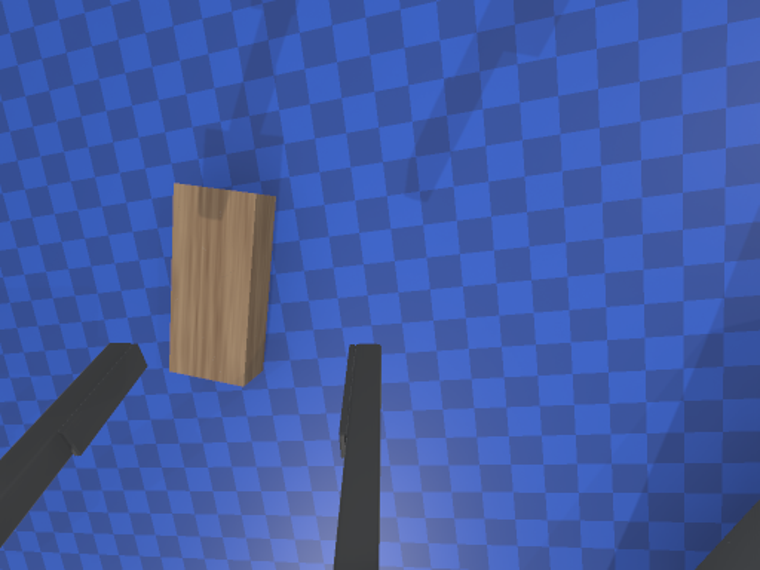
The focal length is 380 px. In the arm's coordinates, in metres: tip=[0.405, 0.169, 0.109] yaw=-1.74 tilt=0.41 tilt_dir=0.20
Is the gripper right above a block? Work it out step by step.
Block: pixel (220, 282)
Spot straight below the gripper: (302, 317)
Error right in the image: about -0.031 m
Error up in the image: about 0.019 m
Image right, in the arm's axes = (cos(yaw), sin(yaw)) = (cos(-1.74), sin(-1.74)) = (-0.168, -0.986)
Image up, in the arm's axes = (-sin(yaw), cos(yaw)) = (0.986, -0.168)
Move = error right * image right + error up * image up = -0.031 * (-0.168, -0.986) + 0.019 * (0.986, -0.168) = (0.024, 0.027) m
Goal = tip + move = (0.405, 0.169) + (0.024, 0.027) = (0.429, 0.196) m
Distance to move = sqrt(0.024^2 + 0.027^2) = 0.036 m
Lined up (within 0.02 m)? 0.036 >= 0.02, so no
